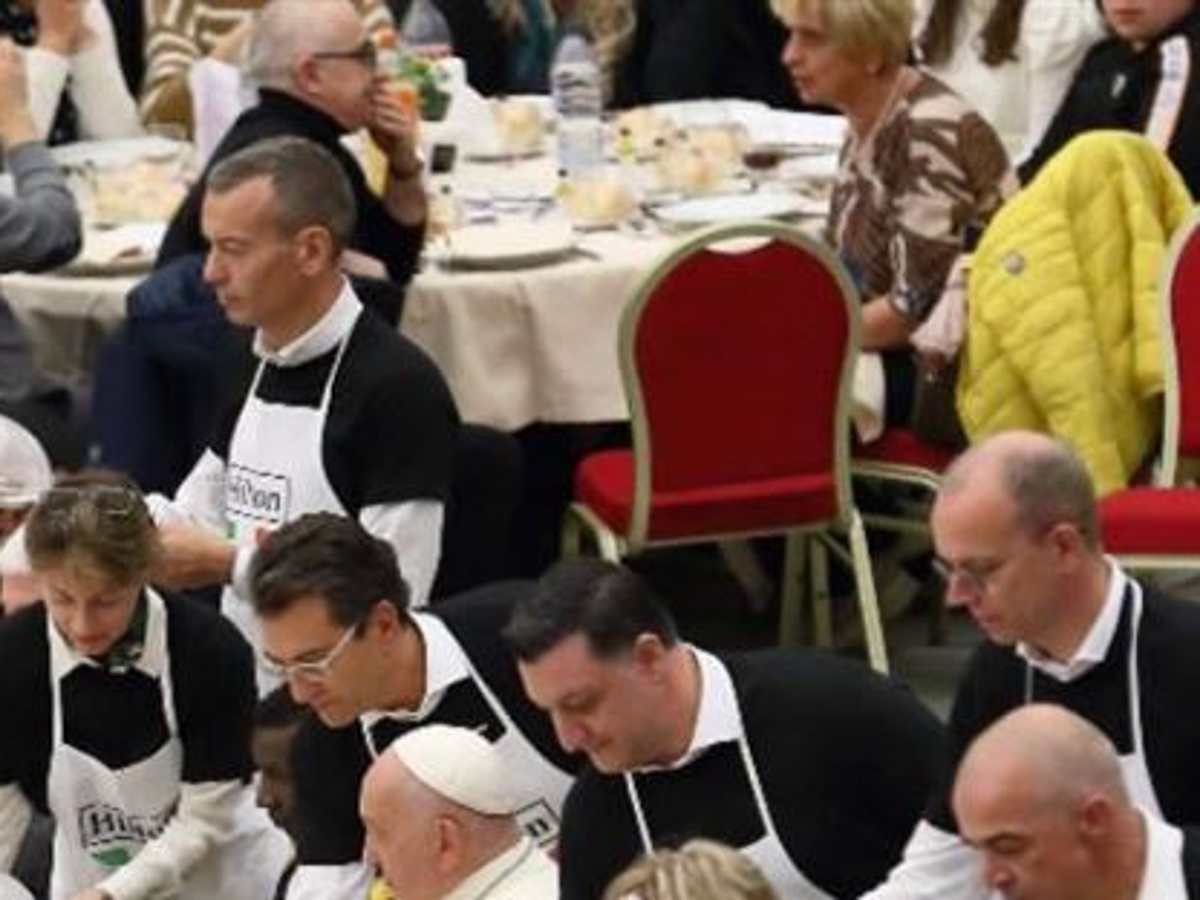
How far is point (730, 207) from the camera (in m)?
24.250
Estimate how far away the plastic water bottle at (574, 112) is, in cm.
2503.1
